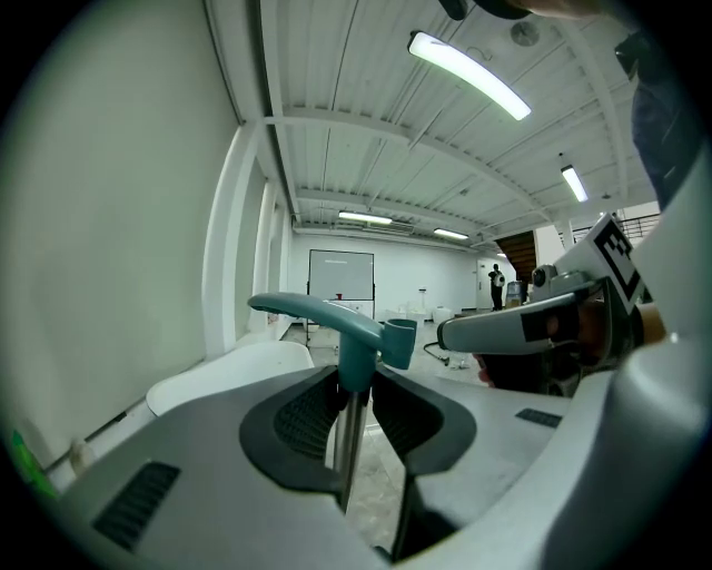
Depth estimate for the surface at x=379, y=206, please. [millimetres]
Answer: About 3304 mm
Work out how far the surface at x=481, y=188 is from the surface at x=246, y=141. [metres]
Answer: About 3.686 m
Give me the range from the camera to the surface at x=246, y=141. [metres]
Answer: About 1.086 m
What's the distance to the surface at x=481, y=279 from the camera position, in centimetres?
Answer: About 495.0 cm
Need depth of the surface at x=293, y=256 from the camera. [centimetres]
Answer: About 436.3 cm
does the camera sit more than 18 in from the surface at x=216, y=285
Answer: Yes
